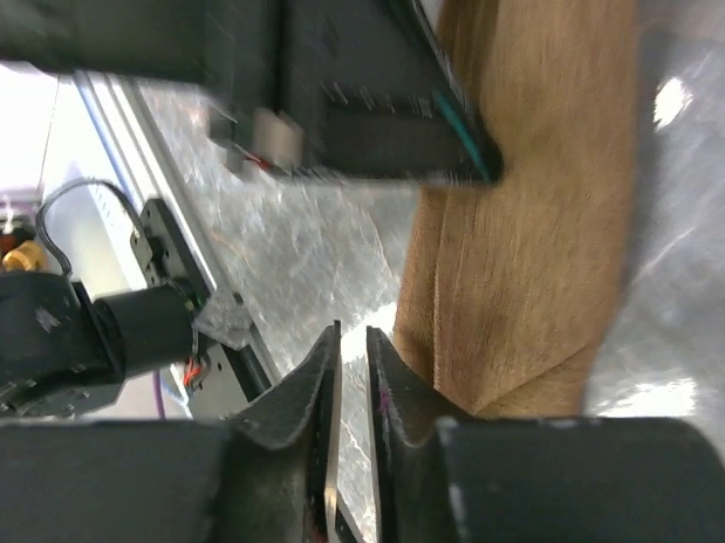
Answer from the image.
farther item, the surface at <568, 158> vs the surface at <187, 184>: The surface at <187, 184>.
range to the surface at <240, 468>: 40 mm.
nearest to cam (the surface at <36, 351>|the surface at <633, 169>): The surface at <633, 169>.
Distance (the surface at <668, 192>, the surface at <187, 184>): 304 mm.
